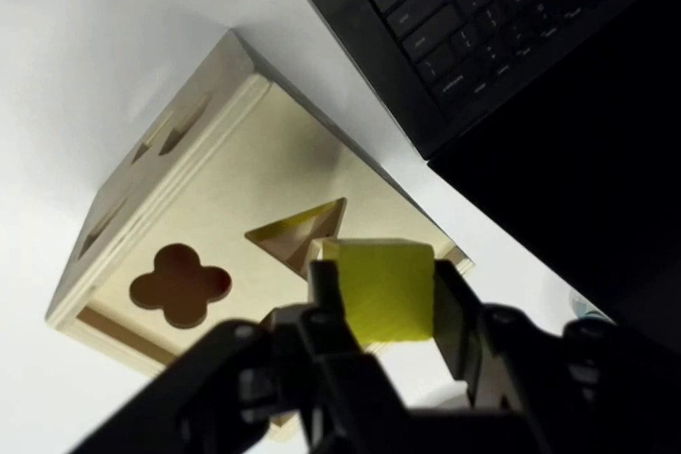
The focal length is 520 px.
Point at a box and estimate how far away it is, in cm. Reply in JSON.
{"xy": [238, 183], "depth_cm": 21.9}
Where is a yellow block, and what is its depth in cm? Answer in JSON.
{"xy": [385, 266], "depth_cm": 16.2}
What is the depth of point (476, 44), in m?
0.339
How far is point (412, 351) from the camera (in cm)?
46.3
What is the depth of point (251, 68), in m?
0.197
